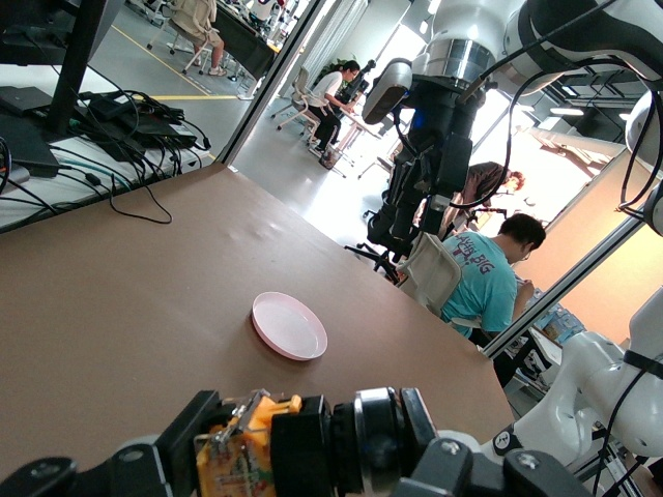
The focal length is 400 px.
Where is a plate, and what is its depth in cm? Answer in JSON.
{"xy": [288, 326], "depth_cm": 86.6}
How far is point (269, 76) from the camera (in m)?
1.28
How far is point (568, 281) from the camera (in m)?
1.46
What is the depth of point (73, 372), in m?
0.51
